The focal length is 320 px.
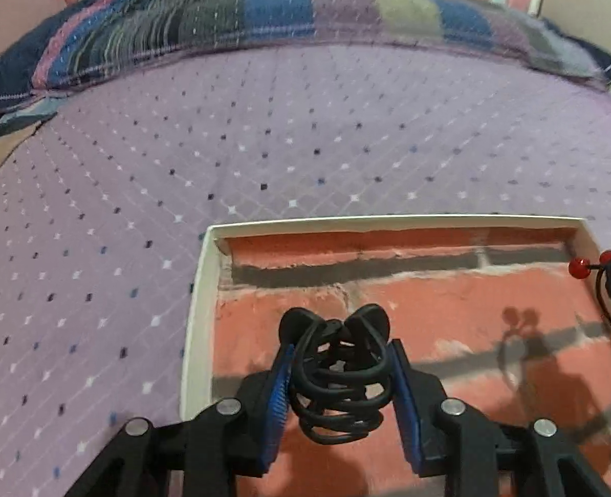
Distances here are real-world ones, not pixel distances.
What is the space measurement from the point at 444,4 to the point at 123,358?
0.978 m

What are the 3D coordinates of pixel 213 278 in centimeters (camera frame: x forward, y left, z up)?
(20.9, 6.3, -2.0)

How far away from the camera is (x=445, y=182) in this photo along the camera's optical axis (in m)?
0.284

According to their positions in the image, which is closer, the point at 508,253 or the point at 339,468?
the point at 339,468

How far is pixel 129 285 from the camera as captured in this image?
8.95 inches

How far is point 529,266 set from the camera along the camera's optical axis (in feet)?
0.718

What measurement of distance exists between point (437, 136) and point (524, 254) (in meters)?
0.186

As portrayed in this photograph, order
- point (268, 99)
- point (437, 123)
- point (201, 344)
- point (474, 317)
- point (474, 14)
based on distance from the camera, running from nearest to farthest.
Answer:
1. point (201, 344)
2. point (474, 317)
3. point (437, 123)
4. point (268, 99)
5. point (474, 14)

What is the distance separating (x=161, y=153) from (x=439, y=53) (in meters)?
0.669

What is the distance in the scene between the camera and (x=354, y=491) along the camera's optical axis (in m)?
0.132

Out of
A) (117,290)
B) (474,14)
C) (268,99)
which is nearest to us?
(117,290)

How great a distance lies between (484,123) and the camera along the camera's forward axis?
37.6 centimetres

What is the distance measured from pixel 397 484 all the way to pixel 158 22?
3.118 feet

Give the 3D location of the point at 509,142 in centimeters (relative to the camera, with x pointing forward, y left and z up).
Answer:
(34.6, -27.2, 14.9)

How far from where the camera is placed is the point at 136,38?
58.5cm

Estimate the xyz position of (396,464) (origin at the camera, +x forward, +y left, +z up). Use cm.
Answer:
(14.0, -4.8, -12.0)

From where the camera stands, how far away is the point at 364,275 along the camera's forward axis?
22.0 cm

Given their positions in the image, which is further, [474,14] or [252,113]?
[474,14]

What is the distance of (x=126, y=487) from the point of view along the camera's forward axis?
0.043 meters

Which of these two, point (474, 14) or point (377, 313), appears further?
point (474, 14)

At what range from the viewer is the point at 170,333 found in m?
0.200

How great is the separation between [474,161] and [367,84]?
9.21 inches

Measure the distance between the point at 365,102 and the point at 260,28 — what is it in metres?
0.415
